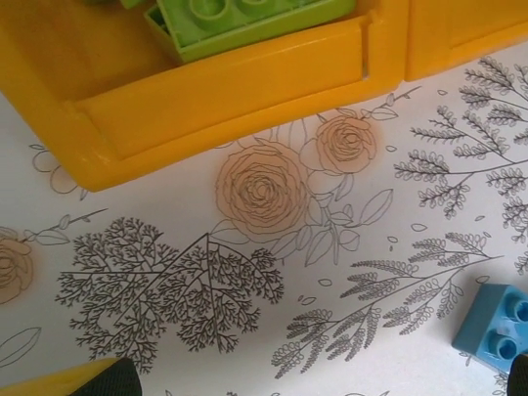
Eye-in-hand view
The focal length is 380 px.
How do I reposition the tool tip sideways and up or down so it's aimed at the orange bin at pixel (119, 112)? Adjust 6.1cm to the left and 5.5cm up.
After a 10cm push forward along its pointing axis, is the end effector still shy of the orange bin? No.
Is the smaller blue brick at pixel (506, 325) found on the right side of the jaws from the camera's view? Yes.
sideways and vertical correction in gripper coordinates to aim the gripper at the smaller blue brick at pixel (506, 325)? It's 7.2cm to the right and 2.4cm down in the gripper's frame.
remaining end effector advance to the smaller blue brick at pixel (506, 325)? About 4.9cm, forward only.
